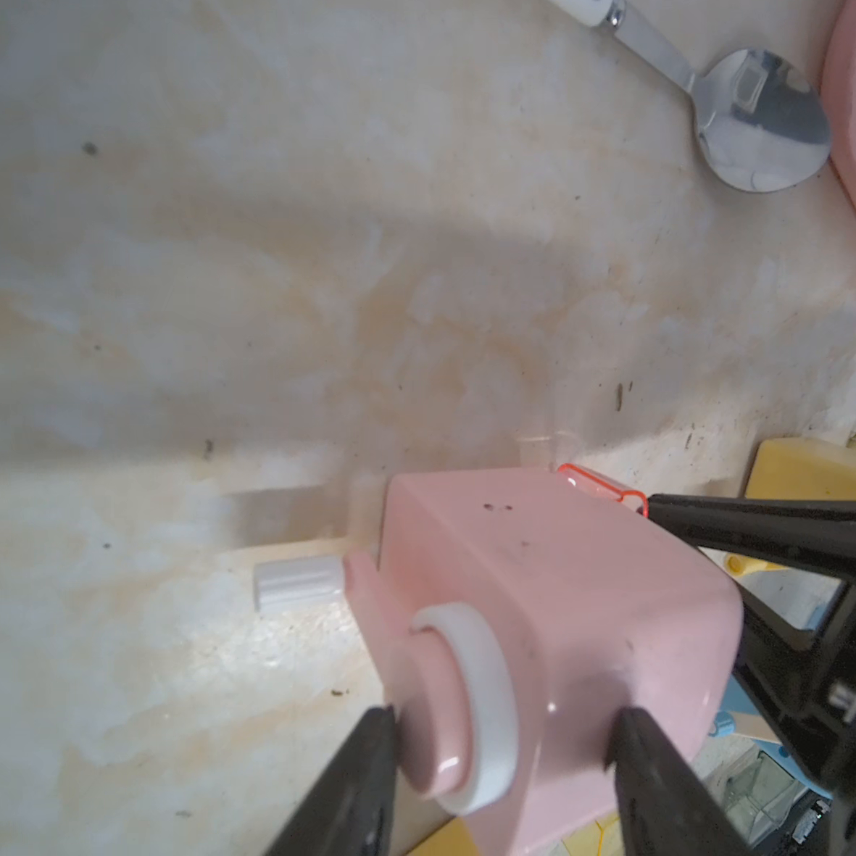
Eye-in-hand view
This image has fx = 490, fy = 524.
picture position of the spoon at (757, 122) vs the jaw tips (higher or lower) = higher
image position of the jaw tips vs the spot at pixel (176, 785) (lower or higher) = higher
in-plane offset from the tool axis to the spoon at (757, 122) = 3 in to the right and 4 in up
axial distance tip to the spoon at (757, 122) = 5 in
